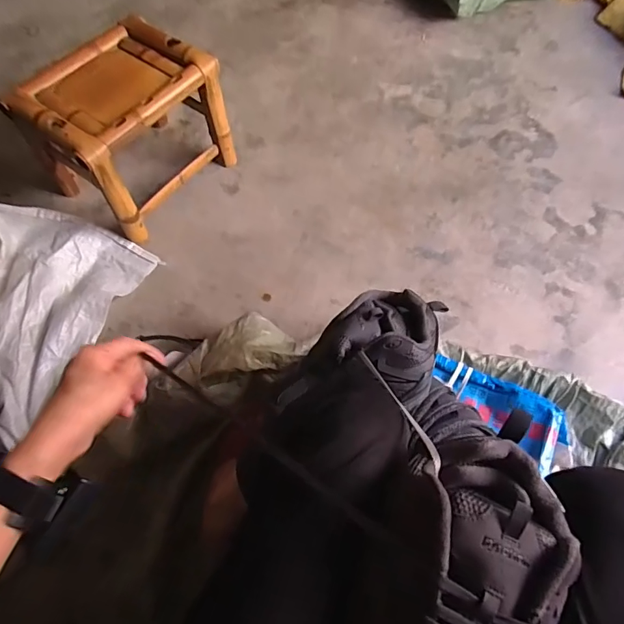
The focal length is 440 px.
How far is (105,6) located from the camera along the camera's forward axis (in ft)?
5.158

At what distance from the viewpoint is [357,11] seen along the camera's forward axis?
5.064 feet

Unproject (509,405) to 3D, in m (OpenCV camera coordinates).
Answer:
(0.303, 0.145, 0.661)

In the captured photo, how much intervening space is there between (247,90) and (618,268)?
1.107 meters

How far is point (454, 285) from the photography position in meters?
0.993

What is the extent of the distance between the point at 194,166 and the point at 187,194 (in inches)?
3.06

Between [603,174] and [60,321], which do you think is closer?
[60,321]

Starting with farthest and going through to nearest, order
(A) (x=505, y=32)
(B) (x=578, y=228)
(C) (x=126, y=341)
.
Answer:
(A) (x=505, y=32), (B) (x=578, y=228), (C) (x=126, y=341)

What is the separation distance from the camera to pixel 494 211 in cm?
111.1

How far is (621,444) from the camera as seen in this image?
754 mm

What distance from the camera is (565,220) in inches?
42.88

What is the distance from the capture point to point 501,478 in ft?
1.039

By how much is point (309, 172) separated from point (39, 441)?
0.992 m

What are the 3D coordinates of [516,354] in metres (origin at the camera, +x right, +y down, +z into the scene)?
(0.424, 0.090, 0.904)

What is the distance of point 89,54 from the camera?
1.011m

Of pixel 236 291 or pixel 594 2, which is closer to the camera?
pixel 236 291

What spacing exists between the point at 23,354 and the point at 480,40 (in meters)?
1.575

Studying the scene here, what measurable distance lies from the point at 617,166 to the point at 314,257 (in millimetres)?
857

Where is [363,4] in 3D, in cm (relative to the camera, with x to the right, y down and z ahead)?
(17.4, -103.1, 156.3)

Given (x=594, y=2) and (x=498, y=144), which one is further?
(x=594, y=2)

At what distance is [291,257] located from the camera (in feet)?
3.363

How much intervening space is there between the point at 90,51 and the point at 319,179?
1.899 feet

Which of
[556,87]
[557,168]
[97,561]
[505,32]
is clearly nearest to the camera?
[97,561]
